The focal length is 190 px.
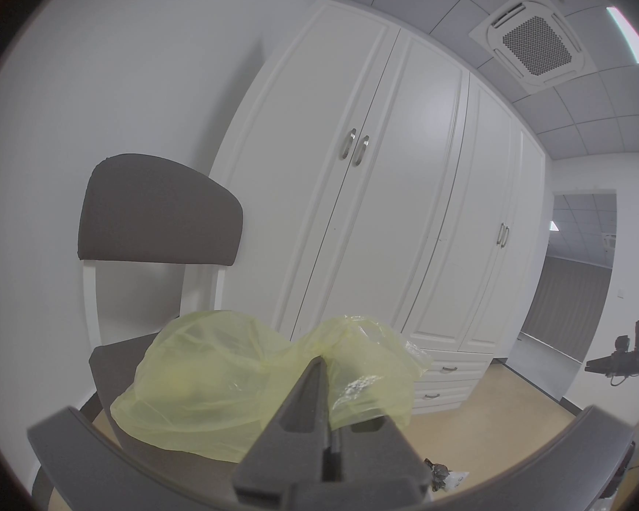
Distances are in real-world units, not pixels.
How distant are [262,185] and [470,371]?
1.35 m

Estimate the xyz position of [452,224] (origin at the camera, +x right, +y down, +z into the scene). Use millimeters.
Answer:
(503, -122, 623)

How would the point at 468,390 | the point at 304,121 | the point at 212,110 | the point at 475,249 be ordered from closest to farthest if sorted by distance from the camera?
the point at 304,121 → the point at 212,110 → the point at 475,249 → the point at 468,390

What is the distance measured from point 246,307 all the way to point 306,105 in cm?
67.0

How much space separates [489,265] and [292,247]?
865 millimetres

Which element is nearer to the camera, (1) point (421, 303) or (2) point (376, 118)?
(2) point (376, 118)

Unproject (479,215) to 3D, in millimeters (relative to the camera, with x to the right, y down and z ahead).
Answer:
(666, -175, 633)

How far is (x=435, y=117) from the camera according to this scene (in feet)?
1.82

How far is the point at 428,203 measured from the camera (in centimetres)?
60.0

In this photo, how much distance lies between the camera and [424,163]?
579 mm

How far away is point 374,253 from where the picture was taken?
0.60 meters

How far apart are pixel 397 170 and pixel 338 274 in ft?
1.31

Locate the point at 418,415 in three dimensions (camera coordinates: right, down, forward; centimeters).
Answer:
(54.3, 89.4, 77.5)

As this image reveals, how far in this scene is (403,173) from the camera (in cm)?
57.6

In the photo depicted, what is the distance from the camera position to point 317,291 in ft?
1.97

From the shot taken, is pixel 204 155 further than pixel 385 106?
Yes

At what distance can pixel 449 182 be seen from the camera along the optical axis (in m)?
0.60

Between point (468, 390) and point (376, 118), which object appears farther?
point (468, 390)

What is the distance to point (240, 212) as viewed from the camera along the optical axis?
0.50 meters

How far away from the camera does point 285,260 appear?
57.5cm

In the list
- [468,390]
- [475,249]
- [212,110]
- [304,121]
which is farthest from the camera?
[468,390]

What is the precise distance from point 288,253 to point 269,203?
6.19 inches

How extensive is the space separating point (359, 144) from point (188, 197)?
0.50m
